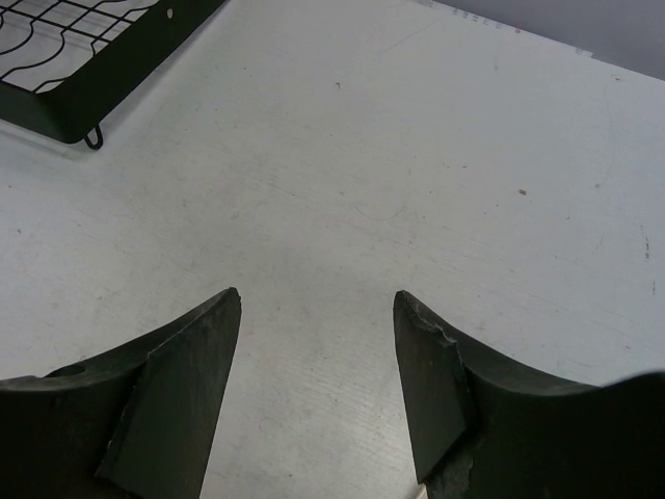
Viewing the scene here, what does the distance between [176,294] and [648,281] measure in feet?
1.237

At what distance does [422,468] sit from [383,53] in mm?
431

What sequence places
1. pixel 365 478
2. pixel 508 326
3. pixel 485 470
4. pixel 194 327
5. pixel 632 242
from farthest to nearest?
1. pixel 632 242
2. pixel 508 326
3. pixel 365 478
4. pixel 194 327
5. pixel 485 470

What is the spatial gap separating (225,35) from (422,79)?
21.6 cm

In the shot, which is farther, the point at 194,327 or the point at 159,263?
the point at 159,263

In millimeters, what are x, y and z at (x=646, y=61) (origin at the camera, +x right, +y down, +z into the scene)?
(360, -222, 463)

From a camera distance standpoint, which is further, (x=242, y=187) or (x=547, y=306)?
(x=242, y=187)

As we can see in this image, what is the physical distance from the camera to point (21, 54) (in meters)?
0.389

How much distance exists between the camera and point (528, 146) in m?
0.387

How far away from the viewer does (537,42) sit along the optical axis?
0.458 metres

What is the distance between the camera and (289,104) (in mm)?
396

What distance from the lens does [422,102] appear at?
1.331 feet

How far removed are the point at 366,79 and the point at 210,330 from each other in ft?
1.215

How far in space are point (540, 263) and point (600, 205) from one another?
0.298ft

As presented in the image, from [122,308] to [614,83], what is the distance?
1.731ft

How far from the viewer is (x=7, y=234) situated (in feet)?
1.048

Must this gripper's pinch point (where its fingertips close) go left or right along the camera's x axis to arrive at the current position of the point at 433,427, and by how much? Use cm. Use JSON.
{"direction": "right", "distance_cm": 2.9}

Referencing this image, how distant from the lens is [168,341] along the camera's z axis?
0.307ft

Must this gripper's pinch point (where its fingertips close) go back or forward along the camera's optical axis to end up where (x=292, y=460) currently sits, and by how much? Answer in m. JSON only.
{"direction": "forward", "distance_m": 0.110}

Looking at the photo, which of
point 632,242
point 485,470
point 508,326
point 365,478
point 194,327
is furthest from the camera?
point 632,242

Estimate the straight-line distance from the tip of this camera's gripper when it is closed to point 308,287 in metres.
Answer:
0.164

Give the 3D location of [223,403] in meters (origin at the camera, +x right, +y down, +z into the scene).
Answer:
(-0.073, 0.100, 0.272)

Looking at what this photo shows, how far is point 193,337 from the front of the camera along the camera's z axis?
0.101m

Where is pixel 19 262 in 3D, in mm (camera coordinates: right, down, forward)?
(-242, 5, 310)

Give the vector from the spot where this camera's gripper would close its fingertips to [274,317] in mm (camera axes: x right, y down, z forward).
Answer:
(-36, 29, 151)

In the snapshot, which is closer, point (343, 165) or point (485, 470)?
point (485, 470)

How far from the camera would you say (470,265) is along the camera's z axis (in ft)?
1.074
